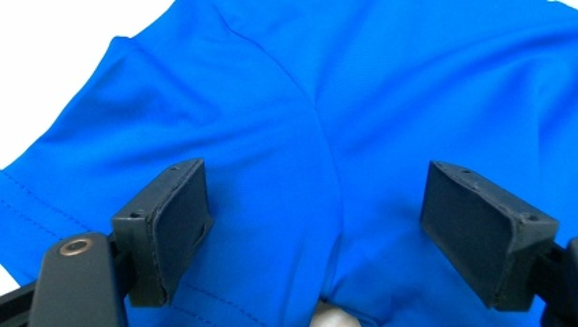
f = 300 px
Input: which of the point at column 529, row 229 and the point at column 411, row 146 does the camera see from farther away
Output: The point at column 411, row 146
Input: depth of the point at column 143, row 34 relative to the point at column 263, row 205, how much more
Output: 26 mm
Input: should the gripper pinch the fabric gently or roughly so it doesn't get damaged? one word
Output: gently
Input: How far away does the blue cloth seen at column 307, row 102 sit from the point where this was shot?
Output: 138 mm
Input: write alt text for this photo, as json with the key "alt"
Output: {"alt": "a robot gripper's two dark jaws open over a crumpled blue garment"}
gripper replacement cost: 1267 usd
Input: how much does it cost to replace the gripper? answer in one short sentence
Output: replacing the gripper costs 1267 usd.
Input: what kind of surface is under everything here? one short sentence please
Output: it's a plain white surface.
